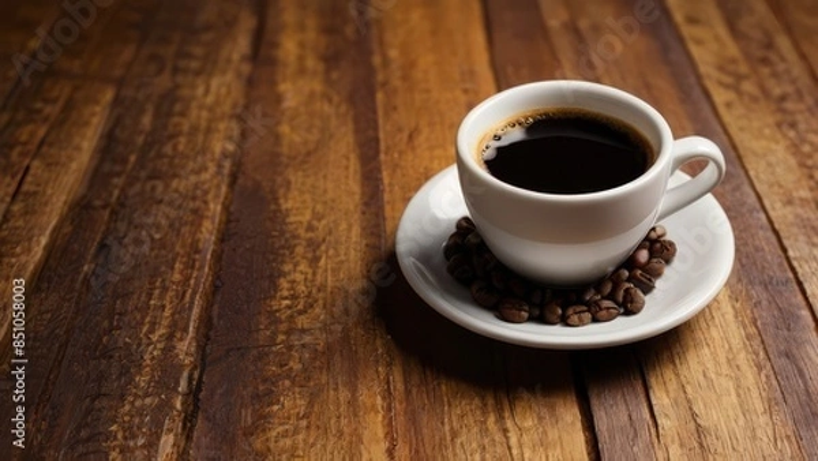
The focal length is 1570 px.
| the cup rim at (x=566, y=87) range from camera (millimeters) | 692 |
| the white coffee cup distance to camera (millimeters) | 629 |
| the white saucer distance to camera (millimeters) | 636 |
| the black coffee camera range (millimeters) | 674 |
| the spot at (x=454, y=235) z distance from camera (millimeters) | 695 |
